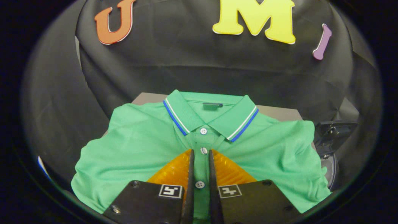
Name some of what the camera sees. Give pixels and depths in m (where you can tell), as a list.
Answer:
- shirt (139, 149)
- collar (185, 113): 0.174 m

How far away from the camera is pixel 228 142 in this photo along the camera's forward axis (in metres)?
0.15

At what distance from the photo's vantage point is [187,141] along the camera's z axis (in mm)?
153

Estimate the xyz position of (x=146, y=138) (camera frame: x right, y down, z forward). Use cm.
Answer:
(-7.1, 4.1, 14.9)

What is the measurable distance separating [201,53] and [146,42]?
0.25 m

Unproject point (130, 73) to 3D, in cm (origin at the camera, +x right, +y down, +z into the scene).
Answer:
(-35.5, -22.2, 52.9)

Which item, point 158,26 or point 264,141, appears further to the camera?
point 158,26

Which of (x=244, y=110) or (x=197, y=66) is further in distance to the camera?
(x=197, y=66)

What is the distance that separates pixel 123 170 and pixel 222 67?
0.50 metres

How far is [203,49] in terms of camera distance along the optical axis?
41.6 cm

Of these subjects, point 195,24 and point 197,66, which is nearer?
point 195,24

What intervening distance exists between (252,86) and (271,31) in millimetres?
302

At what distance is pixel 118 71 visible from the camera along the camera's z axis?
1.695 feet

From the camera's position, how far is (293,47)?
1.073 feet

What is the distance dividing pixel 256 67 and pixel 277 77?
122 mm

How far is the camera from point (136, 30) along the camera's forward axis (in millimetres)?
354

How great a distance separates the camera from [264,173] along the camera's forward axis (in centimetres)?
10.3

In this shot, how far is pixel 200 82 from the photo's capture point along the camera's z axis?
53.2 centimetres
